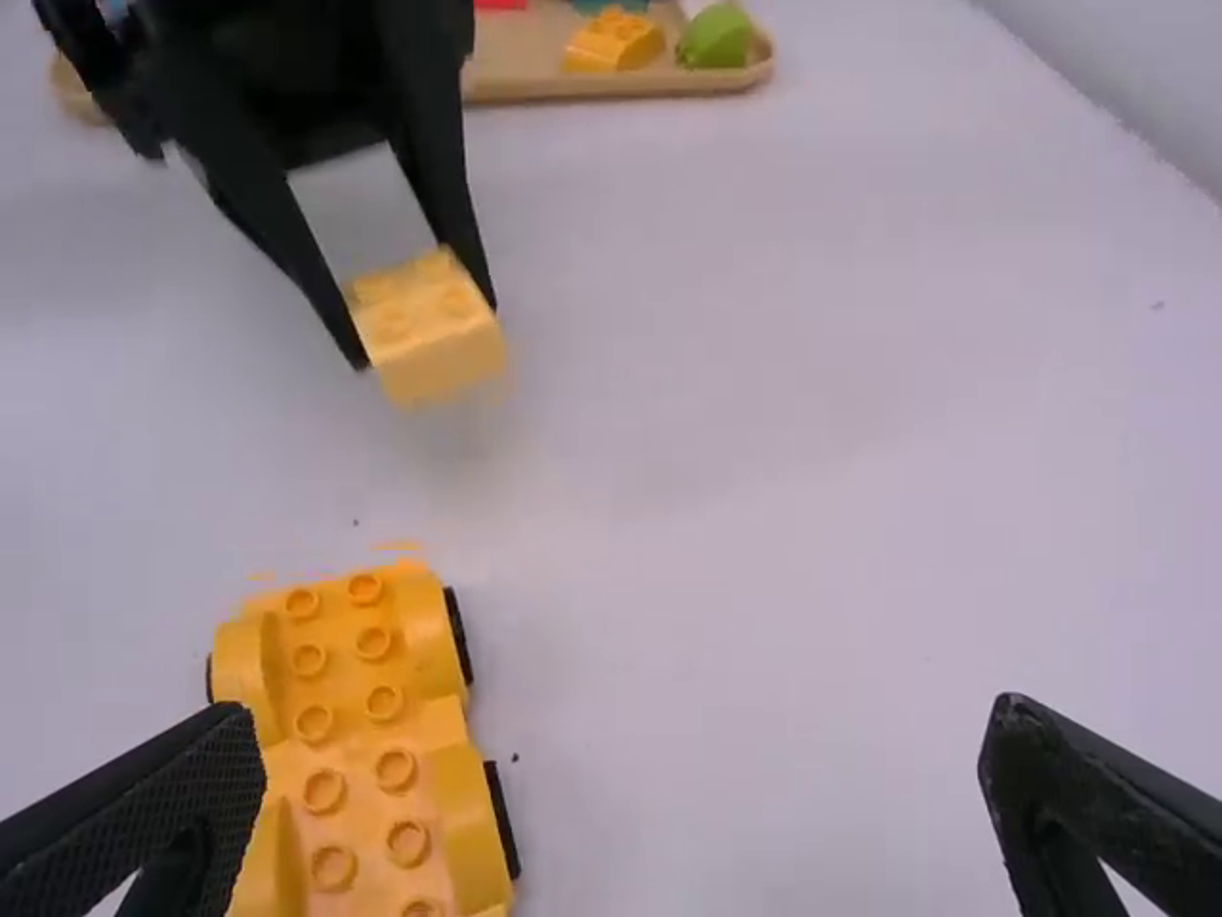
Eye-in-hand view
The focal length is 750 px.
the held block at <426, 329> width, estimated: 3.2 centimetres
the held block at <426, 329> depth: 18.5 centimetres
